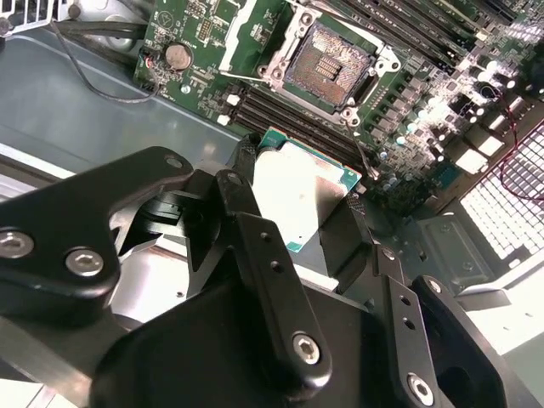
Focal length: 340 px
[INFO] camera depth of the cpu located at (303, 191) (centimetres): 15.4
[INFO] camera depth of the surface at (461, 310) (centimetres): 10.6
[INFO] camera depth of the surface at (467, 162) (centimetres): 29.5
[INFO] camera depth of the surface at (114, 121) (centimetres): 24.0
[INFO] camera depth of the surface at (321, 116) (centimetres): 30.4
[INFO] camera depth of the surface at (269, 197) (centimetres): 15.1
